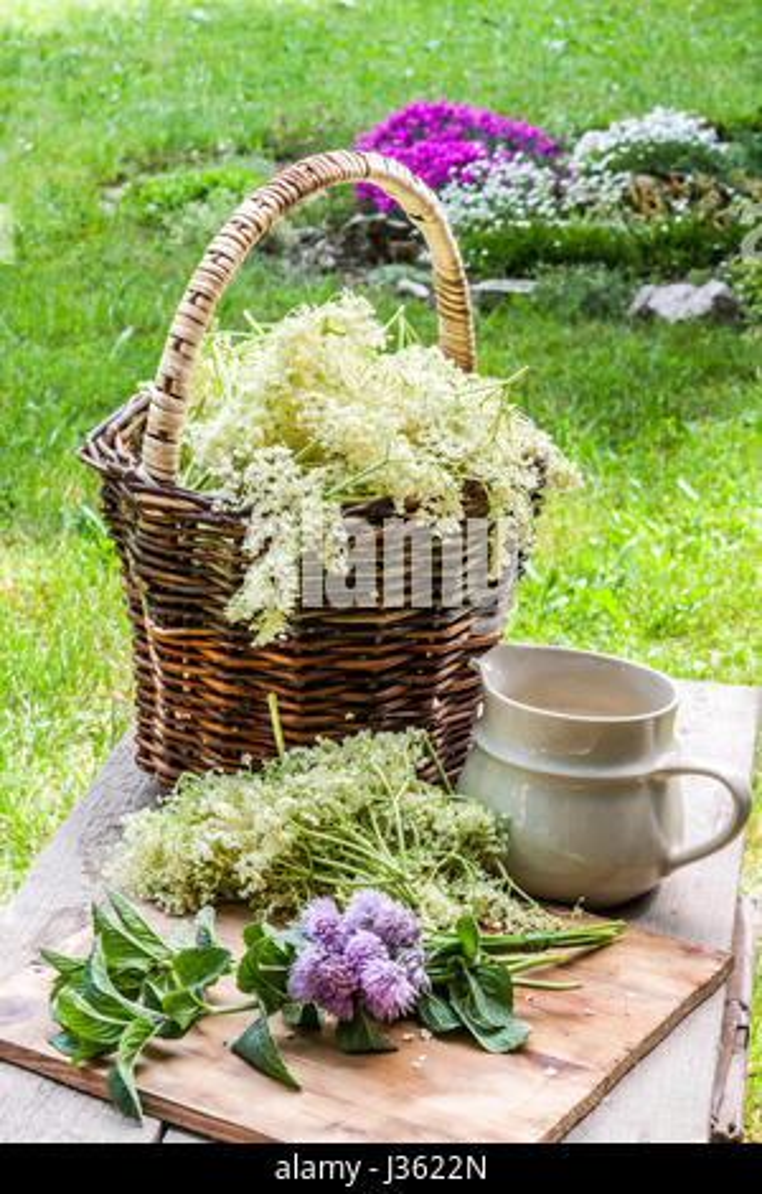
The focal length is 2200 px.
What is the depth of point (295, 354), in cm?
138.5
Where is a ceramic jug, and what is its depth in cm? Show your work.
Location: (588, 773)
Edges: (496, 646), (661, 877)
Apparent span = sqrt((661 - 496)**2 + (877 - 646)**2) = 284 px
Physical span ~ 16.9 cm
Distance from the camera = focal length * physical span / apparent span = 2200 * 16.9 / 284 = 130.9 cm
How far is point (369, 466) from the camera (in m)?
1.349
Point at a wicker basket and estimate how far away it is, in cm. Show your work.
Location: (212, 560)
Edges: (273, 753), (278, 174)
Apparent span = sqrt((278 - 273)**2 + (753 - 174)**2) = 579 px
Physical span ~ 36.9 cm
Distance from the camera = focal length * physical span / apparent span = 2200 * 36.9 / 579 = 140.2 cm
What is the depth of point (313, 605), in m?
1.342
